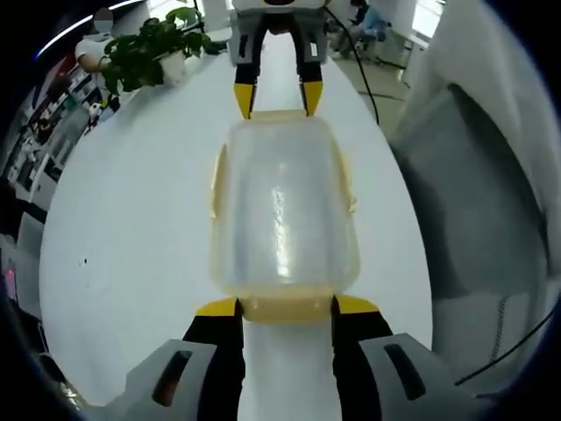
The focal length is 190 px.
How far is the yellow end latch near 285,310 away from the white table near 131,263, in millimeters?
~247mm
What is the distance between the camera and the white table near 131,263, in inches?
~7.8in
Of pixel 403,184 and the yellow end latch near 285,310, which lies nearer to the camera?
the yellow end latch near 285,310
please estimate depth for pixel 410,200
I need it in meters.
~0.230m
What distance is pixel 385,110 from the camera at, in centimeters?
~151.2cm
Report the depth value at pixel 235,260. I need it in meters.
~0.174m
